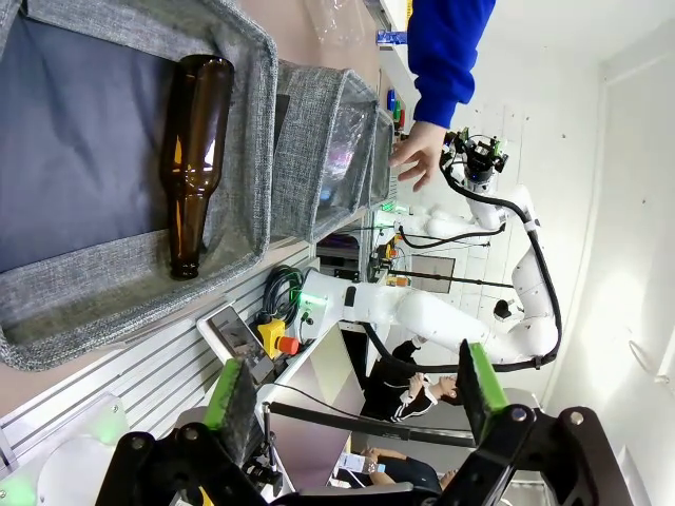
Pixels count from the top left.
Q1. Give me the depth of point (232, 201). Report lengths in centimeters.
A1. Its depth is about 38.2 cm.

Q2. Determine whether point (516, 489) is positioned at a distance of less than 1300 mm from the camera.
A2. no

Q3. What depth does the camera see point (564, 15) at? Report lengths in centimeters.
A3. About 192.4 cm from the camera.

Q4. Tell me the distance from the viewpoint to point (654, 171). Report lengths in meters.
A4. Point (654, 171) sits about 1.905 m away.

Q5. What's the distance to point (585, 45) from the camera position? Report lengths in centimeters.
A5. Close to 224.1 cm.

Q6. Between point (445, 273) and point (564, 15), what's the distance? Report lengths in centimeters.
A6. It's about 220.9 cm.

